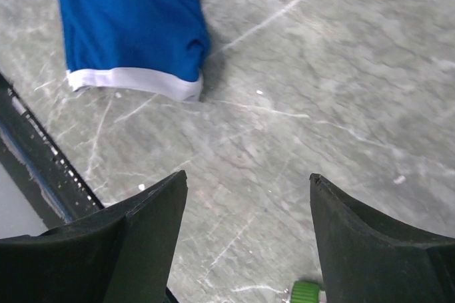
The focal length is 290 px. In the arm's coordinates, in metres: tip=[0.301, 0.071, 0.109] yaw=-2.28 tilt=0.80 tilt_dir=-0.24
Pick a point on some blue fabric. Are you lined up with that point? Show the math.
Blue fabric: at (134, 26)
Going straight down, the gripper lands at: (302, 146)
Error right in the image ≈ -0.161 m
Error up in the image ≈ 0.107 m
Image right, in the arm's axes = (cos(yaw), sin(yaw)) = (cos(-2.28), sin(-2.28)) = (-0.651, -0.759)
Image up, in the arm's axes = (-sin(yaw), cos(yaw)) = (0.759, -0.651)
Move = error right * image right + error up * image up = -0.161 * (-0.651, -0.759) + 0.107 * (0.759, -0.651) = (0.186, 0.053) m
New position = tip + move = (0.301, 0.071) + (0.186, 0.053) = (0.487, 0.124) m
Length of the move = sqrt(0.186^2 + 0.053^2) = 0.193 m
Lined up (within 0.02 m)? 0.193 >= 0.02, so no
